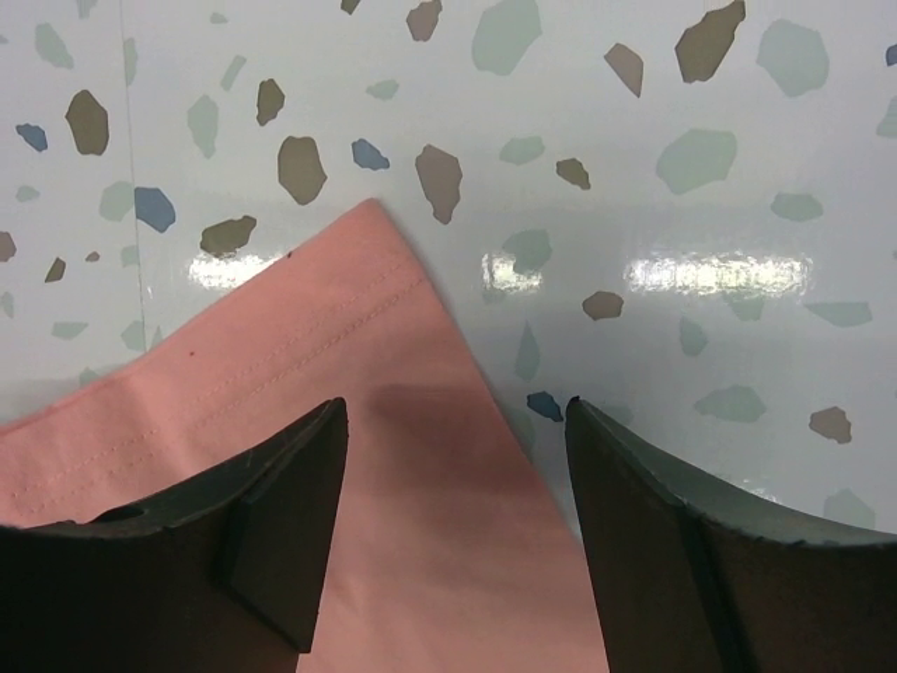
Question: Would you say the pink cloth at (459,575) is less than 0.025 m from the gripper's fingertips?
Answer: No.

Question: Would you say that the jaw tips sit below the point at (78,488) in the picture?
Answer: No.

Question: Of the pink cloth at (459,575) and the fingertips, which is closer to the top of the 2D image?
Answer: The fingertips.

